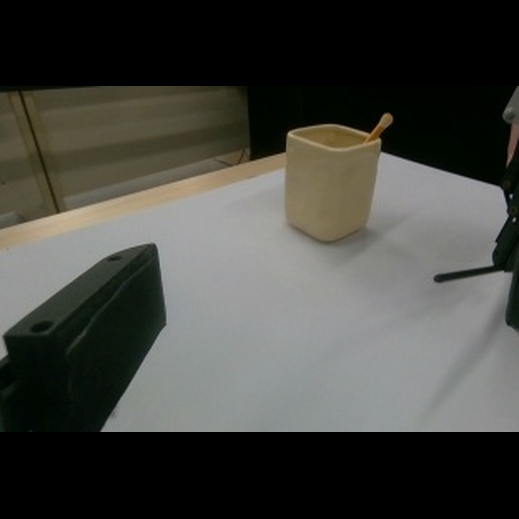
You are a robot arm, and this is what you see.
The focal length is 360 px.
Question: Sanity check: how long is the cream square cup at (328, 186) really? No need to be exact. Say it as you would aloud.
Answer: Fourteen centimetres.

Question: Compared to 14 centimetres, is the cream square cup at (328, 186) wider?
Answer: Nope.

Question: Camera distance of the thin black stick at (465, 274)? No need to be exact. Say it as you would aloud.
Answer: Thirty-seven centimetres.

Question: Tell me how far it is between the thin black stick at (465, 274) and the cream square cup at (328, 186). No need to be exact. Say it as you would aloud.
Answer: Seventeen centimetres.

